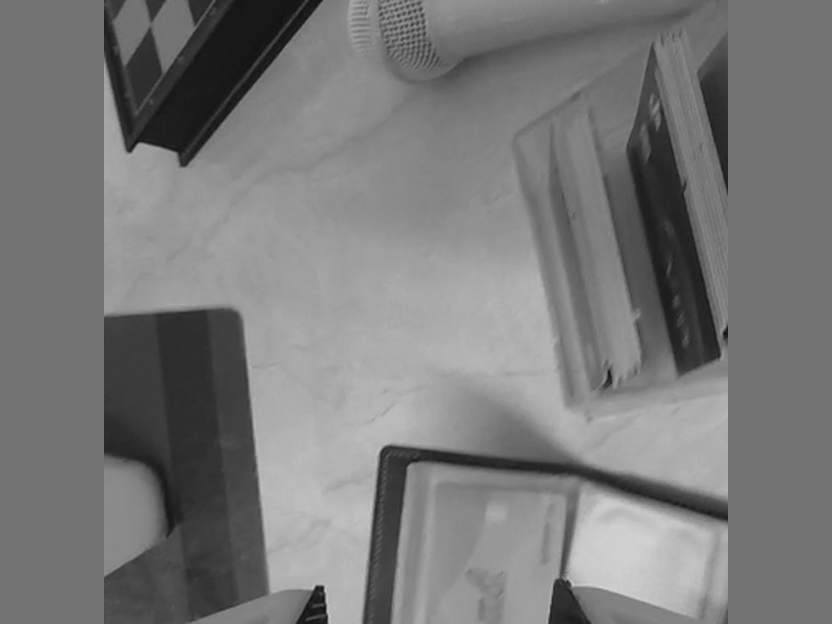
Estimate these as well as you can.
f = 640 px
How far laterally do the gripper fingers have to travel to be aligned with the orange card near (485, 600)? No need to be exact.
right: 0.02 metres

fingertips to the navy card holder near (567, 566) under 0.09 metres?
nope

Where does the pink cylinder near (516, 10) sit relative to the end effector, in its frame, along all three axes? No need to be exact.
right: 0.03 metres; up: 0.09 metres; forward: 0.22 metres

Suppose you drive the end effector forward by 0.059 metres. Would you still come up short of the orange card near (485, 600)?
yep

